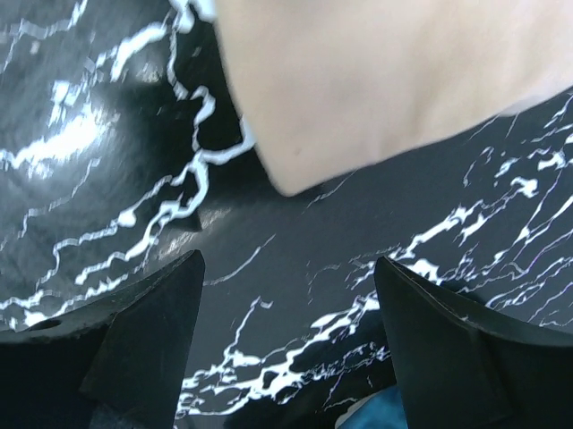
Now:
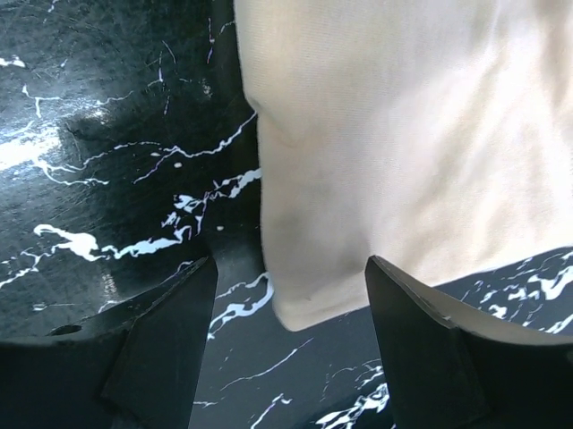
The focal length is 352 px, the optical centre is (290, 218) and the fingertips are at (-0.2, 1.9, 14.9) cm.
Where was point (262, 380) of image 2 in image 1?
[231, 284]
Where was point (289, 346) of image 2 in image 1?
[249, 246]
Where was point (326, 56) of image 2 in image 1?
out of view
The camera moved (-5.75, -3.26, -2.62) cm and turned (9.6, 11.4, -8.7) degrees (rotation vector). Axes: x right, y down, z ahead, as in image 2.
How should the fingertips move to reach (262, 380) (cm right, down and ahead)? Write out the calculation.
Same point in image 1: (231, 284)
Lens distortion: small
Corrected for the turn = (231, 284) rotated by (-9.6, -11.4, 8.7) degrees = (135, 337)
Disparity in x = 135 − 262 = -127 px
Pixels from centre = 135 − 290 = -155 px
Depth = (focal length × move right − pixels from centre × move ahead) / disparity = (352 × (-5.75) − (-155) × (-2.62)) / (-127) = (-2024 − 406.1) / (-127) = -2430.1 / (-127) = 19.1 cm
Right of the camera = (x − centre x) × depth / focal length = (262 − 290) × 19.1 / 352 = -1.5 cm
Down from the camera = (y − centre y) × depth / focal length = (380 − 218) × 19.1 / 352 = 8.8 cm
Offset = (right, down, depth) − fingertips = (-1.5, 8.8, 19.1) − (-0.2, 1.9, 14.9) = (-1.3, 6.9, 4.2) cm
Would closing now pinch that exact spot? no
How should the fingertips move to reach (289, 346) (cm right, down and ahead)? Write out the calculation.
Same point in image 1: (249, 246)
Lens distortion: small
Corrected for the turn = (249, 246) rotated by (-9.6, -11.4, 8.7) degrees = (164, 297)
Disparity in x = 164 − 289 = -125 px
Pixels from centre = 164 − 290 = -126 px
Depth = (focal length × move right − pixels from centre × move ahead) / disparity = (352 × (-5.75) − (-126) × (-2.62)) / (-125) = (-2024 − 330.12) / (-125) = -2354.12 / (-125) = 18.8 cm
Right of the camera = (x − centre x) × depth / focal length = (289 − 290) × 18.8 / 352 = -0.1 cm
Down from the camera = (y − centre y) × depth / focal length = (346 − 218) × 18.8 / 352 = 6.8 cm
Offset = (right, down, depth) − fingertips = (-0.1, 6.8, 18.8) − (-0.2, 1.9, 14.9) = (0.1, 4.9, 3.9) cm
Would closing now pinch that exact spot? no
